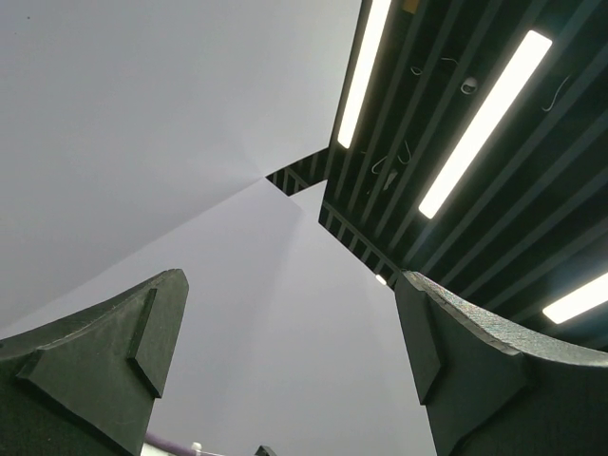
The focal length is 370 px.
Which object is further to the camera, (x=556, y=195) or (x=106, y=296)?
(x=556, y=195)

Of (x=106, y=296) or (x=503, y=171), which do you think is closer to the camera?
(x=106, y=296)

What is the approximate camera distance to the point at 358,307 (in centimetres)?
102.3

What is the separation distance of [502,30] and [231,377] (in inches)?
79.12

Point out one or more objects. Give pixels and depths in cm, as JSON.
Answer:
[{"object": "ceiling lights", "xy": [484, 123], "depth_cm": 203.9}]

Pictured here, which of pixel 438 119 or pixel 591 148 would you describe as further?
pixel 438 119

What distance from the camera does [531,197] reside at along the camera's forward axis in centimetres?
217.2

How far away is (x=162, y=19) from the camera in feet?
2.152

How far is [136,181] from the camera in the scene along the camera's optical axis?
871 millimetres

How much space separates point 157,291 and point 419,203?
9.352ft

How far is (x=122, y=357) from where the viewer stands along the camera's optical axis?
0.099 meters

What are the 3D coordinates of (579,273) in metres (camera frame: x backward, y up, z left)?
(-2.259, -0.248, -1.668)

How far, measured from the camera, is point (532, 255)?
7.966 ft

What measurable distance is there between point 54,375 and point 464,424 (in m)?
0.092

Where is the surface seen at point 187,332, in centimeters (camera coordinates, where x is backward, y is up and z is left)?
(-93.5, -25.0, 30.1)

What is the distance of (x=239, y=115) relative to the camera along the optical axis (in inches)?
37.42

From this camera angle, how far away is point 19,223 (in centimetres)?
73.9

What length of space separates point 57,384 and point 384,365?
0.952m
